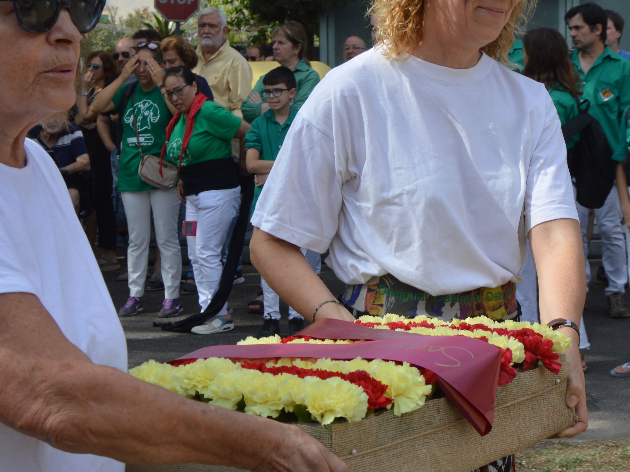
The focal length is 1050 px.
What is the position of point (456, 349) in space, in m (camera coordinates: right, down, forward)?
(0.25, 0.20, 1.84)

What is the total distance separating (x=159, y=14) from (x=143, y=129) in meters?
40.8

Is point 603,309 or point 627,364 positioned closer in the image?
point 627,364

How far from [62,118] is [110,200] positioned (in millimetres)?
9135

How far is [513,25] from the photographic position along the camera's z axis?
264 centimetres

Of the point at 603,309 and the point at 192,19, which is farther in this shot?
the point at 192,19

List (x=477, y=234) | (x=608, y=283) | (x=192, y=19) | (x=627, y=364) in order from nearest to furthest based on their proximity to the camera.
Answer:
(x=477, y=234) < (x=627, y=364) < (x=608, y=283) < (x=192, y=19)

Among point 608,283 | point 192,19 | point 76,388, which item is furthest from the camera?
point 192,19

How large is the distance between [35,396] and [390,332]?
81cm

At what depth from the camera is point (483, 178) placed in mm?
2400

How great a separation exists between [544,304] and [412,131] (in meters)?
0.49

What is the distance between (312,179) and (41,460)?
1067 millimetres

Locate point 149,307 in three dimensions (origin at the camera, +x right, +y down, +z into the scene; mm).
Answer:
(-1447, 620, 9243)

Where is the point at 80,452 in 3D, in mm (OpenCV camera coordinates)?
(-319, 294, 1450)

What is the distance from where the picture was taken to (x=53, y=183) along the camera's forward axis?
186 cm

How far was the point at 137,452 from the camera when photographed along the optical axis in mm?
1467

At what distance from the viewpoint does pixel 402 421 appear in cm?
174

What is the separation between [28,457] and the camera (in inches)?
62.3

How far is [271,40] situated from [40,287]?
41.4 feet

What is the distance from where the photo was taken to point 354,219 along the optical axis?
2.49 m

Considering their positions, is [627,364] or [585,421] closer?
[585,421]

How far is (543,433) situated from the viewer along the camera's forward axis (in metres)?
2.06

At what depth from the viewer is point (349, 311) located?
249cm
